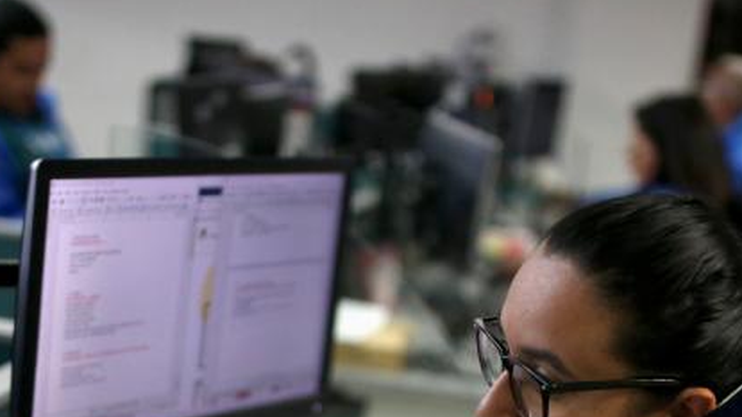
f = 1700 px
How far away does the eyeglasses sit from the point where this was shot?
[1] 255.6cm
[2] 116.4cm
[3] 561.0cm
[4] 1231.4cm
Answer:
2
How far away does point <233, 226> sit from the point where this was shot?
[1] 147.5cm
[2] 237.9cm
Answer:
1
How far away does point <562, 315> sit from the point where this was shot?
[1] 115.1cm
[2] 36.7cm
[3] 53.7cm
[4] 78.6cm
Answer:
1
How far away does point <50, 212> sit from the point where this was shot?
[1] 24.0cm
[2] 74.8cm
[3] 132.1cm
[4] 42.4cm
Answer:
3
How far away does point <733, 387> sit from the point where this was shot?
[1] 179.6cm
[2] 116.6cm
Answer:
2
